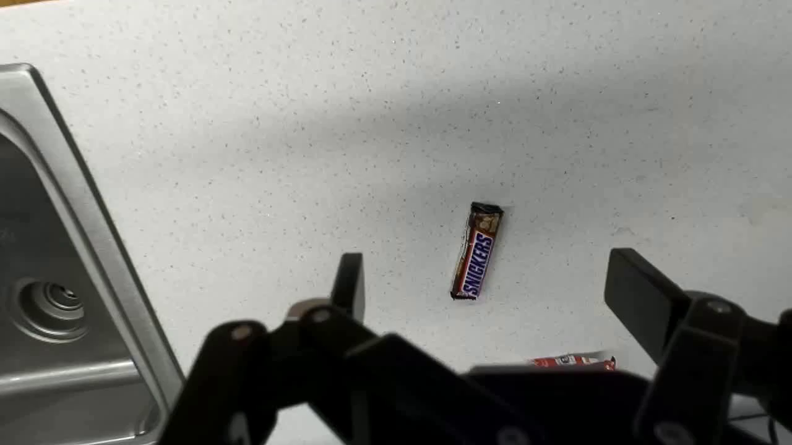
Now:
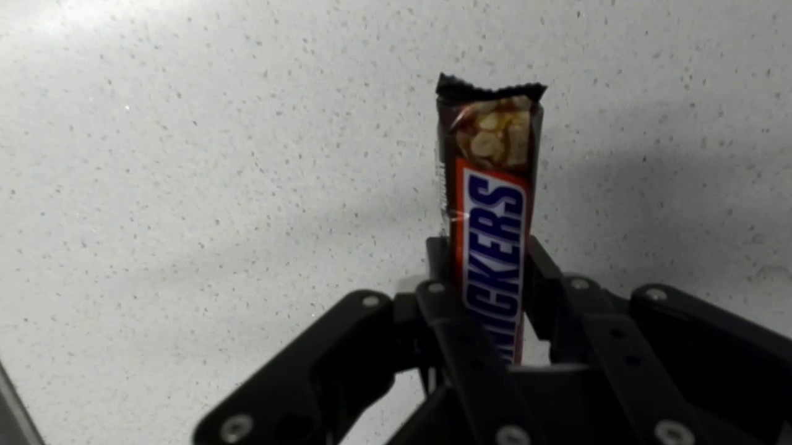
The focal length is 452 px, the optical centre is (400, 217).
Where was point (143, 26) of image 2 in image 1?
[285, 87]
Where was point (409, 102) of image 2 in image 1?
[443, 137]
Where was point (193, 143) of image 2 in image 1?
[308, 156]
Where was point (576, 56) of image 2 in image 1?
[535, 118]
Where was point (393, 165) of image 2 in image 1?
[430, 172]
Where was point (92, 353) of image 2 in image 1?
[217, 287]
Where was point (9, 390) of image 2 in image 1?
[149, 315]
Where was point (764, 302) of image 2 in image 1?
[619, 247]
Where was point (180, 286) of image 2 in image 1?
[286, 243]
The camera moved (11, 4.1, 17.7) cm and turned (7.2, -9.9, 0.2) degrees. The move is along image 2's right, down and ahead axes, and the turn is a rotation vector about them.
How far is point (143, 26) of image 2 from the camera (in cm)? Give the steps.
Same point in image 1: (285, 87)
Lens distortion: small
Without the rotation = (285, 87) rotated by (-7.2, 9.9, -0.2) degrees = (367, 150)
Shift in x = 367 - 143 = 224 px
Pixels from centre = 367 - 400 = -33 px
Depth = (focal length × move right - pixels from centre × move ahead) / shift = (452 × 11 - (-33) × 17.7) / 224 = (4972 - (-584.1)) / 224 = 5556.1 / 224 = 24.8 cm
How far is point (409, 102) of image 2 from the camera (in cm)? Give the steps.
Same point in image 1: (443, 137)
Lens distortion: small
Without the rotation = (443, 137) rotated by (-7.2, 9.9, -0.2) degrees = (523, 193)
Shift in x = 523 - 409 = 114 px
Pixels from centre = 523 - 400 = 123 px
Depth = (focal length × move right - pixels from centre × move ahead) / shift = (452 × 11 - 123 × 17.7) / 114 = (4972 - 2177.1) / 114 = 2794.9 / 114 = 24.5 cm
